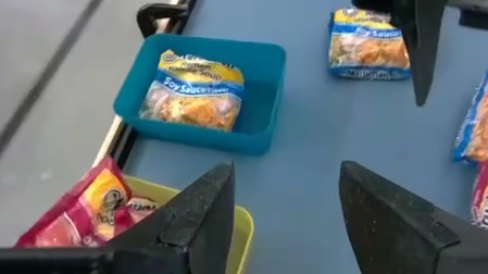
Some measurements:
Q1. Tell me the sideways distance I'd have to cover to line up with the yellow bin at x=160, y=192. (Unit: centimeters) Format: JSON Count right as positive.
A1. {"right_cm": -10.7}

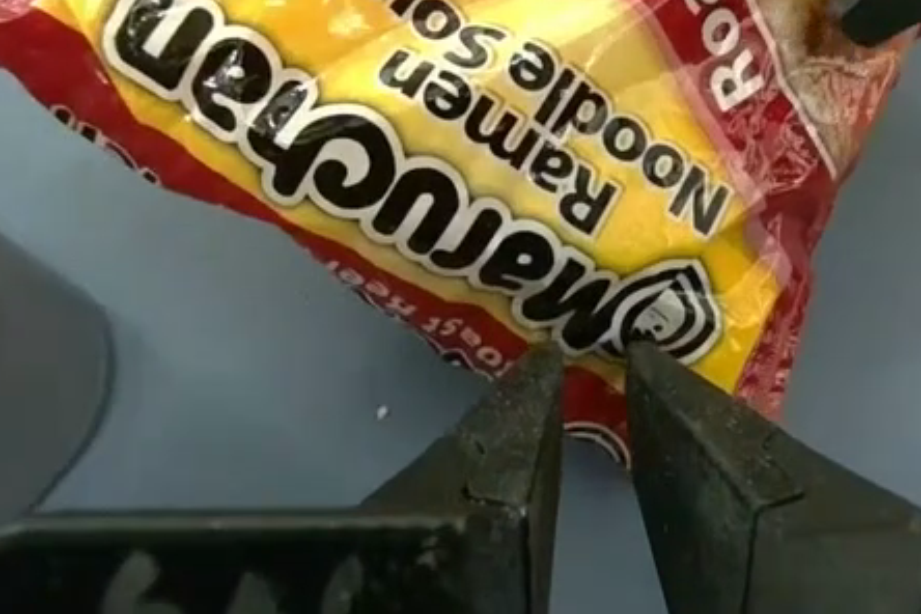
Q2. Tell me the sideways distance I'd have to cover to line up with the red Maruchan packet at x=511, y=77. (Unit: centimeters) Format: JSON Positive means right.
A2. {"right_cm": -1.3}

